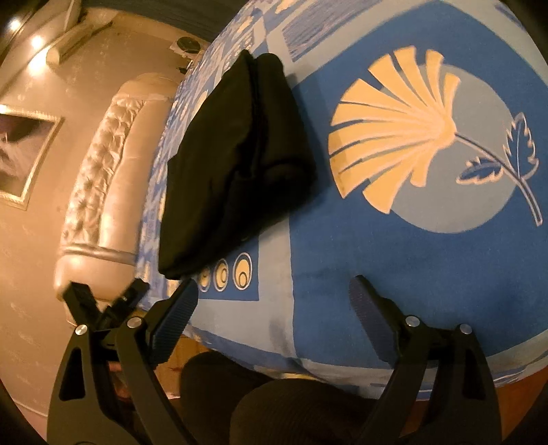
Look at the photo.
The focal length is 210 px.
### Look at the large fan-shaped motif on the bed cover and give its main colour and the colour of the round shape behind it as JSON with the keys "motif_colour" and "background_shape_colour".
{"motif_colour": "yellow", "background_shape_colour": "grey"}

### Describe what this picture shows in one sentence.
A black gripper reaches over a bed with a blue, white and yellow patterned cover, on which a folded dark cloth item lies near a tufted, light-coloured headboard.

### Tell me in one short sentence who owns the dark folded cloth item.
The photo can't show who owns it.

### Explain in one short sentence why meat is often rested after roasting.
Resting lets the juices settle so that less is lost when the meat is cut.

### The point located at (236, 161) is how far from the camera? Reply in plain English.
The point located at (236, 161) has a depth from the camera of 13.3 cm.

